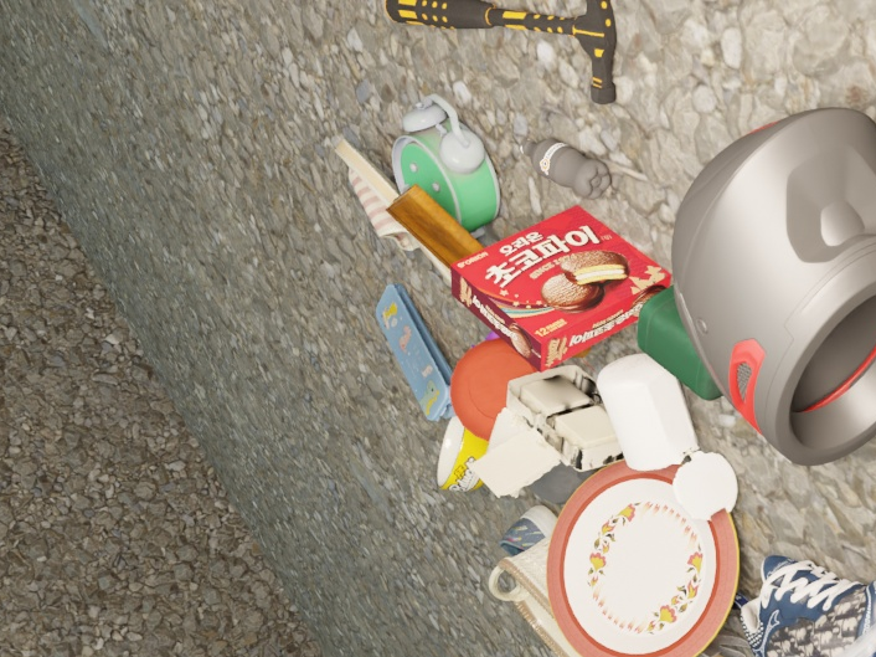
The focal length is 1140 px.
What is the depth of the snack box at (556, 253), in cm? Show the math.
Edge pixels: (452, 291), (669, 272)
Actual size ≈ 20.1 cm
Size in the image = sqrt((669 - 452)^2 + (291 - 272)^2) = 218 px
Distance from the camera = focal length * actual size / size in the image = 1140 * 20.1 / 218 = 105.1 cm
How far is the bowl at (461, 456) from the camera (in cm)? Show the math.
Edge pixels: (455, 415), (443, 489)
Actual size ≈ 9.7 cm
Size in the image = sqrt((455 - 443)^2 + (489 - 415)^2) = 75 px
Distance from the camera = focal length * actual size / size in the image = 1140 * 9.7 / 75 = 147.4 cm
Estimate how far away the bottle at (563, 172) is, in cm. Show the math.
Edge pixels: (527, 144), (608, 189)
Actual size ≈ 8.6 cm
Size in the image = sqrt((608 - 527)^2 + (189 - 144)^2) = 93 px
Distance from the camera = focal length * actual size / size in the image = 1140 * 8.6 / 93 = 105.4 cm
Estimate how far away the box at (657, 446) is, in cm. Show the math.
Edge pixels: (613, 360), (710, 519)
Actual size ≈ 17.9 cm
Size in the image = sqrt((710 - 613)^2 + (519 - 360)^2) = 186 px
Distance from the camera = focal length * actual size / size in the image = 1140 * 17.9 / 186 = 109.7 cm
